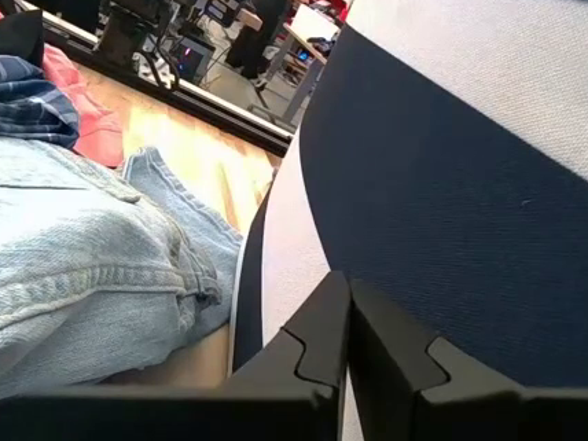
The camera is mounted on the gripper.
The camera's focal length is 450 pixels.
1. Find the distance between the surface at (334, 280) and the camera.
0.104 m.
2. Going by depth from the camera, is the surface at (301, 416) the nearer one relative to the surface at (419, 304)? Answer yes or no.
yes
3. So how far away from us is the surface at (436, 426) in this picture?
The depth is 0.054 m.
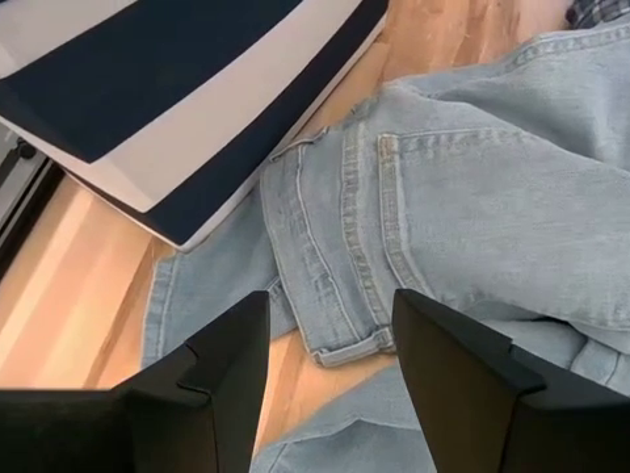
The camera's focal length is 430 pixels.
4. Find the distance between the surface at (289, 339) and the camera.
0.357 m.
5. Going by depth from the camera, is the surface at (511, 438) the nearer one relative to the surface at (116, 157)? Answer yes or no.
yes
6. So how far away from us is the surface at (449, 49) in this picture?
The depth is 0.482 m.
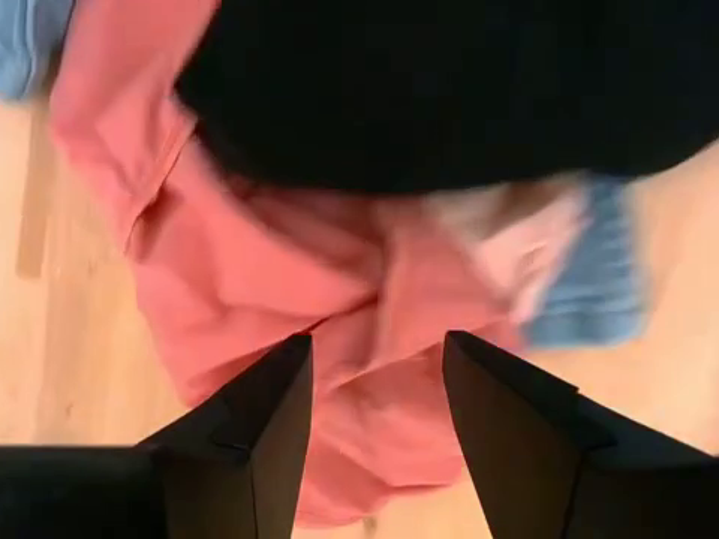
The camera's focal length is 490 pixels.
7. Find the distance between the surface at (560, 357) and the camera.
0.244 m.
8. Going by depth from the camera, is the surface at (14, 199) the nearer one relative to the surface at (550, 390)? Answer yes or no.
no
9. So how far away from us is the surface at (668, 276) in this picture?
The depth is 0.237 m.
